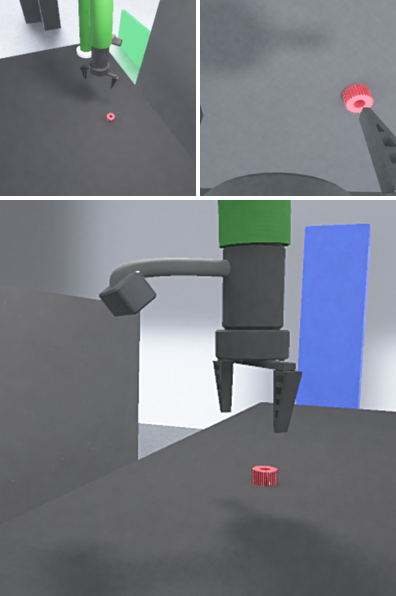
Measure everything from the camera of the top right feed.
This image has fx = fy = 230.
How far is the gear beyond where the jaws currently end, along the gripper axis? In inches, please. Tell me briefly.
2.8 inches more.

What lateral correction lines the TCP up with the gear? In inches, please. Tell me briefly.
My estimate is 2.9 inches right.

